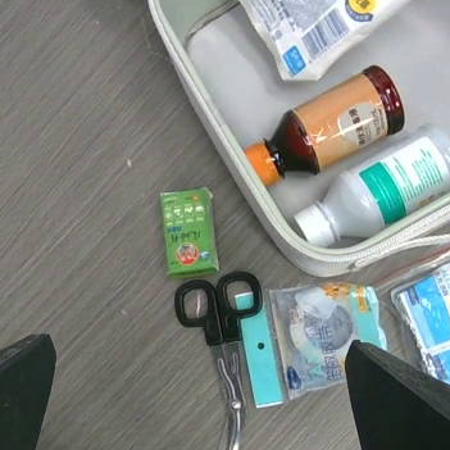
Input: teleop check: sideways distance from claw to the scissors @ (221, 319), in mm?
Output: right 13
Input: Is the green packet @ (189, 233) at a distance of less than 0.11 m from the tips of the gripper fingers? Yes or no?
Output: No.
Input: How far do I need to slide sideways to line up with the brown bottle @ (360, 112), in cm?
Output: right 9.5
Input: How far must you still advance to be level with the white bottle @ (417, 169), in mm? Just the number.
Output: 158
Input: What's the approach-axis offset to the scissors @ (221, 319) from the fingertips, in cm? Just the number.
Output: 12.8
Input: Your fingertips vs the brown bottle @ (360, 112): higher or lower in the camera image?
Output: Lower.
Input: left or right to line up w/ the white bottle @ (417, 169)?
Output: right
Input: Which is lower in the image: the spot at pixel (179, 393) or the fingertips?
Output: The spot at pixel (179, 393).
